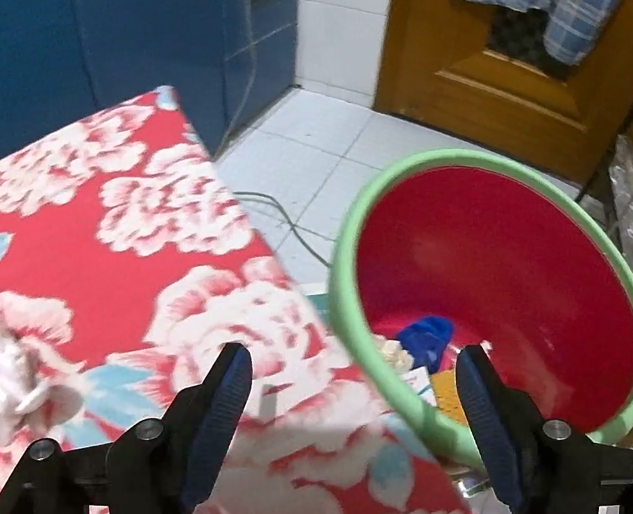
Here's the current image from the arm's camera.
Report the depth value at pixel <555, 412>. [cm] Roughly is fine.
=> Relative to the camera, pixel <555, 412> sits at a depth of 31 centimeters.
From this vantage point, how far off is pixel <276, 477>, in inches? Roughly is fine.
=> Pixel <276, 477> appears at a camera distance of 6 inches.
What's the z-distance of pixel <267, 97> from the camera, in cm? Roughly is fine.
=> Looking through the camera, pixel <267, 97> is about 119 centimeters away.
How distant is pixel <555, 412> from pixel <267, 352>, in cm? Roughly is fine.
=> The estimated distance from pixel <555, 412> to pixel <267, 352> is 30 centimeters.
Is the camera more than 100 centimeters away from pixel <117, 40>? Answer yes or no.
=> no
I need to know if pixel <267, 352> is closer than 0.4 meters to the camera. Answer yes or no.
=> yes
